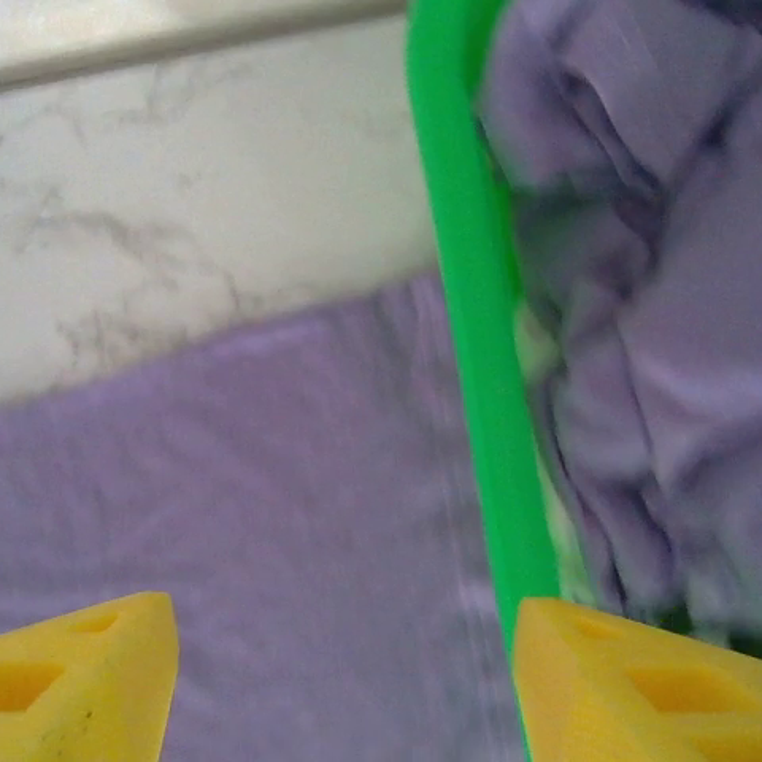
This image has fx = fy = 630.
The gripper's remaining advance to be level with the green plastic basket near (x=450, y=30) is 0.154 meters.
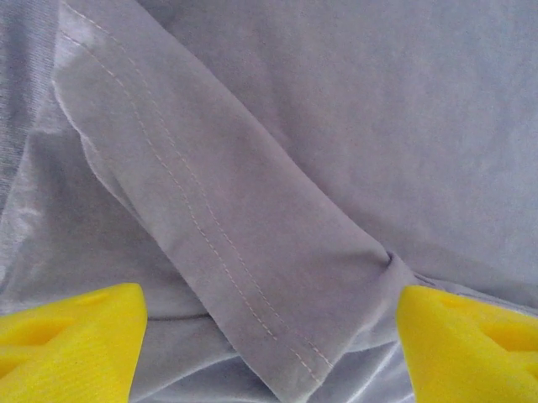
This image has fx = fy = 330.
The gripper's remaining advance to be level with the cloth near (x=250, y=159) is 0.039 meters.
